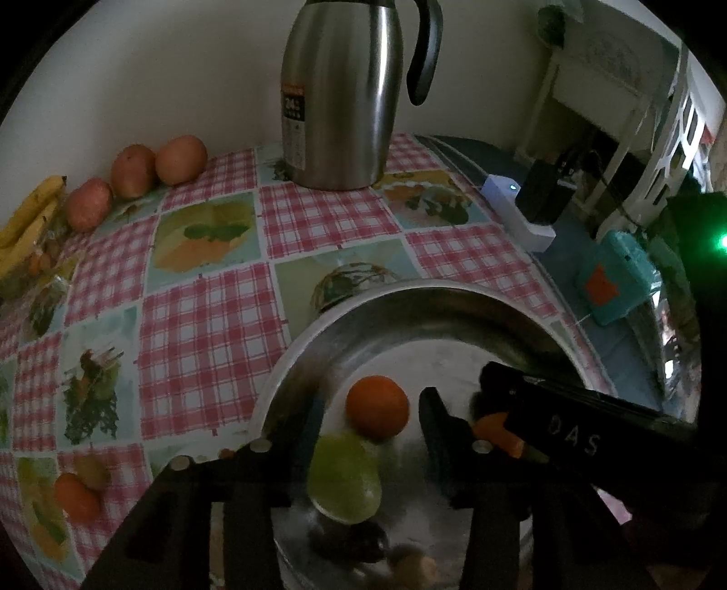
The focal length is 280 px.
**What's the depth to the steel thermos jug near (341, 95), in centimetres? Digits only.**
20

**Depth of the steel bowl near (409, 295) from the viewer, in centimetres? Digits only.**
18

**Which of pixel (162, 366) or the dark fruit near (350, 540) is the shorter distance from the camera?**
dark fruit near (350, 540)

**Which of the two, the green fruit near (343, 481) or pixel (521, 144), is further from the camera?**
pixel (521, 144)

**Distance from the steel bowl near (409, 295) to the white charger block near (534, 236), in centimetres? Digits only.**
19

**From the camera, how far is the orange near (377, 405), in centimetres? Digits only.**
14

